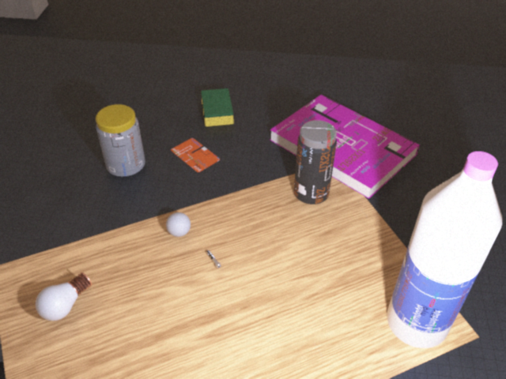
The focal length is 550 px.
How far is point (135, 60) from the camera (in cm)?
127.5
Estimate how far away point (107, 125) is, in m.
0.917
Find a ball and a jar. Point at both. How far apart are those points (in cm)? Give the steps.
Ball: pixel (178, 224), depth ≈ 87.1 cm
Jar: pixel (120, 140), depth ≈ 93.3 cm
Difference across the image ≈ 17.7 cm
Depth difference = 93.3 - 87.1 = 6.2 cm
Straight-line distance = √(difference across the image² + depth difference²) = √(17.7² + 6.2²) = 18.8 cm
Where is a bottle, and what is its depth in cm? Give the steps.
Pixel: (445, 253)
Opposite edges: (414, 231), (481, 265)
Size in pixels = √((481 - 414)² + (265 - 231)²) = 75 px
Actual size ≈ 8.5 cm
Distance = focal length · actual size / size in pixels = 550 · 8.5 / 75 = 62.3 cm
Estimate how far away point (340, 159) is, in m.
0.995
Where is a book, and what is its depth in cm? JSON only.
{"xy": [356, 147], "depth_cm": 102.0}
